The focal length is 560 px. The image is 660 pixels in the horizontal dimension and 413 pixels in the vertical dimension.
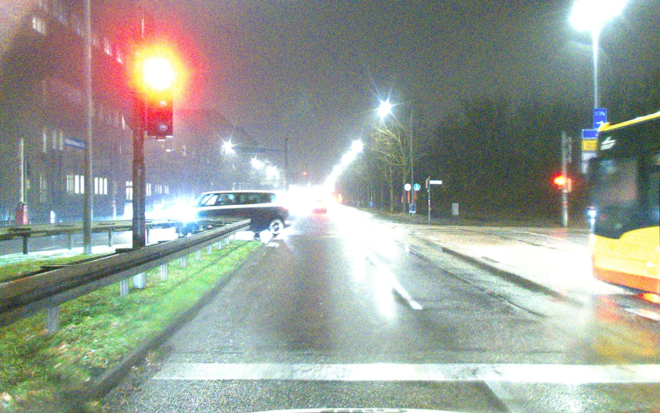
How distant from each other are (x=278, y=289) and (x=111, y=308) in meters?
3.56

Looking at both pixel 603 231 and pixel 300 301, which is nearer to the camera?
pixel 300 301

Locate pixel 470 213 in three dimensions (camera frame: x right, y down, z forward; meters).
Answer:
(13.68, 0.99, 56.10)

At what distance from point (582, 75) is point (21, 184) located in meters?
34.4

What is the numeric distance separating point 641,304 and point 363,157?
61.3 metres

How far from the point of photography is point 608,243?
9492mm

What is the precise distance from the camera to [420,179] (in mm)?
52859

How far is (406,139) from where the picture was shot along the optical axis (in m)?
58.4

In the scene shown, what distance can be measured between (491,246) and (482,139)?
2016 inches

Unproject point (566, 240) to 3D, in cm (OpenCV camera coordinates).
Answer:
(883, 135, 2120)

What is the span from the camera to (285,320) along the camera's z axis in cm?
739

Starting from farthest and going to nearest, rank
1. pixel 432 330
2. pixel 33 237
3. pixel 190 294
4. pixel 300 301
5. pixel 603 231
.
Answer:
pixel 33 237 > pixel 603 231 > pixel 300 301 > pixel 190 294 > pixel 432 330

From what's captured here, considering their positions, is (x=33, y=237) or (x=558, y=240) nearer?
(x=33, y=237)

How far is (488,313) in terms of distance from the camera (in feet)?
26.4

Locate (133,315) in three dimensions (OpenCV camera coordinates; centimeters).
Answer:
(-231, 122, 635)

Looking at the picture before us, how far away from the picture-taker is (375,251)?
17.3 meters

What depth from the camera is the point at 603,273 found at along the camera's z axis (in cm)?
957

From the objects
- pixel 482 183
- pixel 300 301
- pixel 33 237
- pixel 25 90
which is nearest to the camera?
pixel 300 301

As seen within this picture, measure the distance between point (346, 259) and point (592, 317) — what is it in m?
8.13

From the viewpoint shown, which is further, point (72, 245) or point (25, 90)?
point (25, 90)

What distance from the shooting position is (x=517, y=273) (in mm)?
12284

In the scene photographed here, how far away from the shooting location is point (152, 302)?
7219 mm

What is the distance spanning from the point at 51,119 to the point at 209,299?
157 ft
